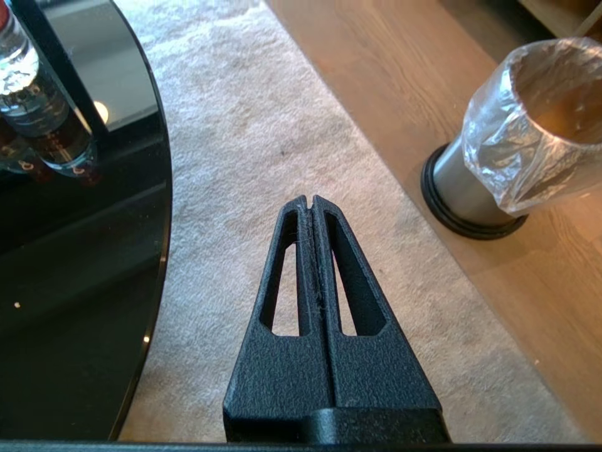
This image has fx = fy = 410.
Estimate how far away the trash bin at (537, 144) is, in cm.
58.9
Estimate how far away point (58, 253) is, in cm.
31.4
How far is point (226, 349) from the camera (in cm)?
71.9
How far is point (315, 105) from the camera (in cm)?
93.1
